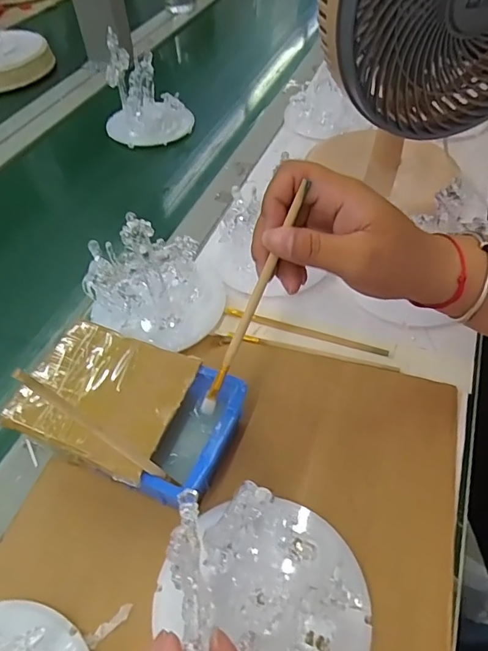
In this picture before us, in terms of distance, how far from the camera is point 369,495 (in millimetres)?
343

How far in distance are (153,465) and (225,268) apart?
235mm

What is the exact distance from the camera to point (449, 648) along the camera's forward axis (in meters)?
0.284

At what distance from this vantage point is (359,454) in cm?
36.1

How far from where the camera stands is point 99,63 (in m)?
0.911

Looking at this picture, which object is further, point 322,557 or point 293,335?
point 293,335

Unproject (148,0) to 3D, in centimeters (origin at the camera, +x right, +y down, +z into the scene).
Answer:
(-27.2, -92.5, 134.5)

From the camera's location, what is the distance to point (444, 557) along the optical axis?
0.315m

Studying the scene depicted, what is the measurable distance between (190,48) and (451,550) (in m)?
1.194

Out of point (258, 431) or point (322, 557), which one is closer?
point (322, 557)

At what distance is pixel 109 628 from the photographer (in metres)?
0.292

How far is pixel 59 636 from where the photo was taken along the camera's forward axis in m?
0.286

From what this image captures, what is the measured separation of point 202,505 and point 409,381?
19.9 centimetres

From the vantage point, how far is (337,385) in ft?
1.307

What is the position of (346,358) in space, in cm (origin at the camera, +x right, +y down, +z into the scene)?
(9.1, 2.9, 41.9)

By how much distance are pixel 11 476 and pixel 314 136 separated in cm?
57.1

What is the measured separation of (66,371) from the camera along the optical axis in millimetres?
353

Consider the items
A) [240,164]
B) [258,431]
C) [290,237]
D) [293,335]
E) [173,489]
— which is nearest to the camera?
[290,237]

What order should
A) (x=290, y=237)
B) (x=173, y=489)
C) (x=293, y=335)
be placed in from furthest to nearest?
(x=293, y=335) → (x=173, y=489) → (x=290, y=237)

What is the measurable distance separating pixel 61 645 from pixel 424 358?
1.126ft

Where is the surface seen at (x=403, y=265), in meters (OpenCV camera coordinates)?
(0.090, -0.034, 0.267)

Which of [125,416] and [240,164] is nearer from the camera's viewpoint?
[125,416]

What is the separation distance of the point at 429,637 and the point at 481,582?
236 mm
